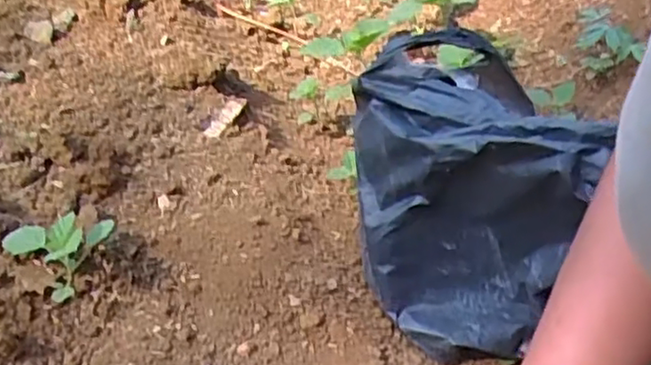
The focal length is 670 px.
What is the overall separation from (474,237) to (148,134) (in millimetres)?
329

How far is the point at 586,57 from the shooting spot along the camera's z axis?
0.713 metres

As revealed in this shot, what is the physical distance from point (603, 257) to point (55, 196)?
1.411ft

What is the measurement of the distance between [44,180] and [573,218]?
430mm

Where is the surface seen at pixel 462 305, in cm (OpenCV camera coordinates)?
(10.8, 9.7, 52.6)

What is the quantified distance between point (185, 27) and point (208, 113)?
0.204 m

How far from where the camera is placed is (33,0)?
0.926 m

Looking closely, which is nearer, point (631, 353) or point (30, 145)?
point (631, 353)

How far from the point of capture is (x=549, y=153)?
447 millimetres

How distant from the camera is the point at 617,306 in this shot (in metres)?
0.320

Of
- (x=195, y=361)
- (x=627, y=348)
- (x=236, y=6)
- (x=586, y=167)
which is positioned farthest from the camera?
(x=236, y=6)

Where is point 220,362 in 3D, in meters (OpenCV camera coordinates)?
(-0.077, 0.131, 0.493)

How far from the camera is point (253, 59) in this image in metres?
0.882

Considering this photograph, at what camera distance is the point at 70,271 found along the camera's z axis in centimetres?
51.8

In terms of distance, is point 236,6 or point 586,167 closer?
point 586,167

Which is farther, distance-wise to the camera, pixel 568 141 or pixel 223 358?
pixel 223 358

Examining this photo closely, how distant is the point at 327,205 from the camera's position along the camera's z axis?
2.114ft

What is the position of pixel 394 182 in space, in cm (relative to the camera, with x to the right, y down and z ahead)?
(5.2, 0.0, 50.3)

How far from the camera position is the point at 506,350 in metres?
0.510

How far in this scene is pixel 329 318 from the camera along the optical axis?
0.524 m

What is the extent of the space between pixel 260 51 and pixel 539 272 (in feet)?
1.824

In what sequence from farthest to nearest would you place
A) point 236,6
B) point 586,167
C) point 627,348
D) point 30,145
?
1. point 236,6
2. point 30,145
3. point 586,167
4. point 627,348

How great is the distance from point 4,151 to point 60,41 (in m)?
0.240
